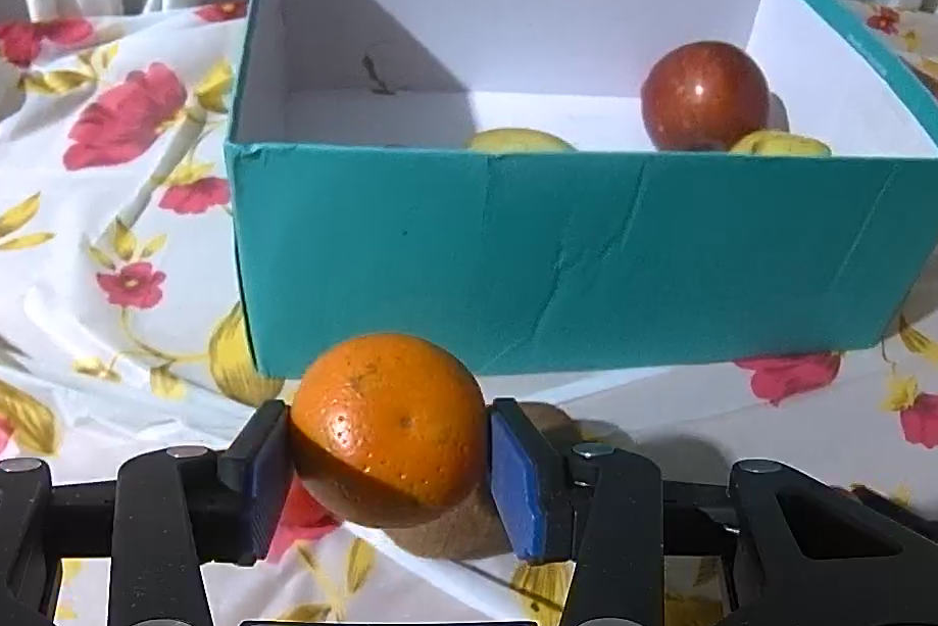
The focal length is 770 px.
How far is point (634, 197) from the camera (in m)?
0.232
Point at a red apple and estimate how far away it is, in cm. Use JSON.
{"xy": [702, 90], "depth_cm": 35.3}
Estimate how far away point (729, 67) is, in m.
0.351
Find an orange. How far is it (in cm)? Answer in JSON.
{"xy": [391, 444], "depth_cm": 12.4}
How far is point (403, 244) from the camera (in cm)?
24.2
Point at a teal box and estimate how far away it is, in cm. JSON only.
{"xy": [396, 39], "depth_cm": 42.0}
